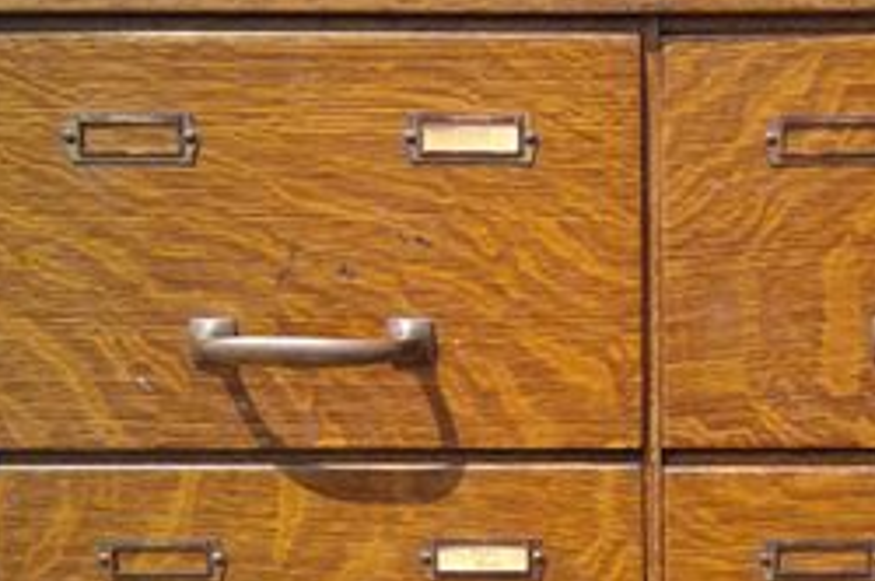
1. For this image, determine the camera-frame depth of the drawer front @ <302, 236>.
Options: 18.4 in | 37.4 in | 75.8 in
37.4 in
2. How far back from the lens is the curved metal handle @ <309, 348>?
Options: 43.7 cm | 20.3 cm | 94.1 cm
94.1 cm
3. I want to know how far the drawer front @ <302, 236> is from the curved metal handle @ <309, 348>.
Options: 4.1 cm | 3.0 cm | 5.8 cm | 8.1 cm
5.8 cm
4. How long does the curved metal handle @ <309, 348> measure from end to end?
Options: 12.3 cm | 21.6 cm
12.3 cm
